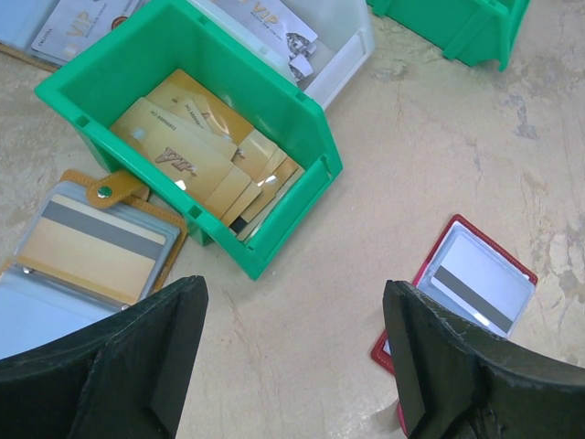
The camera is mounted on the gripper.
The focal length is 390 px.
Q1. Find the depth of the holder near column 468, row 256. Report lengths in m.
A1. Approx. 0.348 meters

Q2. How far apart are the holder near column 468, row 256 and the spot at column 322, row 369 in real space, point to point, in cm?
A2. Approx. 16.6 centimeters

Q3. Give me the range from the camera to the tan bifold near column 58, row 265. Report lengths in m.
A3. Approx. 0.283 meters

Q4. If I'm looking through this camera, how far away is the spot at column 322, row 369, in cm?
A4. Approx. 31.2 centimeters

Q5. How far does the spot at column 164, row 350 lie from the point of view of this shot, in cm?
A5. Approx. 10.8 centimeters

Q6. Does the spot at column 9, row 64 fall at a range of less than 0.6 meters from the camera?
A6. Yes

